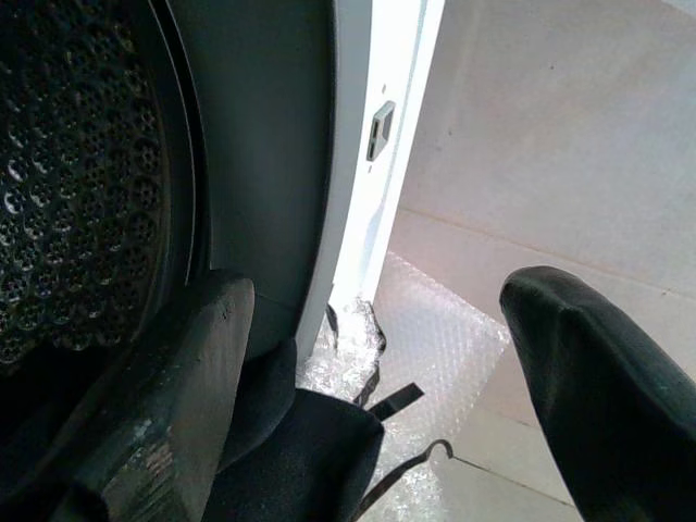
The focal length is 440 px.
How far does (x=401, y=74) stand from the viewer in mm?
212

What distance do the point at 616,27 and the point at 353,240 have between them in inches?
9.54

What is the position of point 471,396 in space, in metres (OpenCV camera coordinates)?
(0.107, 0.123, 0.399)

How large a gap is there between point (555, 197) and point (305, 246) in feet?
0.91

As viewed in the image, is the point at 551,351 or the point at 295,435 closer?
the point at 551,351

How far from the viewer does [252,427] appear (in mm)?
177

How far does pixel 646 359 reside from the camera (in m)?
0.06

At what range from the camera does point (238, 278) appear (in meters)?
0.10

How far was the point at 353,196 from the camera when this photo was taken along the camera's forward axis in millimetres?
217

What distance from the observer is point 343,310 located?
25.9cm

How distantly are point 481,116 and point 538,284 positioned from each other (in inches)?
12.26

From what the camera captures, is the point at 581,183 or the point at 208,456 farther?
the point at 581,183

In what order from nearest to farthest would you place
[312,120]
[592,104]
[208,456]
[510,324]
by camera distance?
[208,456] < [510,324] < [312,120] < [592,104]

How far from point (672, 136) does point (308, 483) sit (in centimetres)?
35.2

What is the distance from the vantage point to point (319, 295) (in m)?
0.22

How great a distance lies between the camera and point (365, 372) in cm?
28.1

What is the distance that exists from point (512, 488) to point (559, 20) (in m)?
0.49

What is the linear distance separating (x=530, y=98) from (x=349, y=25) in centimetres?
24.7

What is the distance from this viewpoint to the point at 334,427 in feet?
0.66

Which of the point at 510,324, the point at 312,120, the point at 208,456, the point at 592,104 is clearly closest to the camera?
the point at 208,456

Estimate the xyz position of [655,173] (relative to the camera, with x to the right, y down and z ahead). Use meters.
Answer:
(0.240, -0.069, 0.351)

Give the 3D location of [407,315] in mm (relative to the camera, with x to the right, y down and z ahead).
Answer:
(47, 49, 388)

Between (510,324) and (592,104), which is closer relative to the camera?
(510,324)
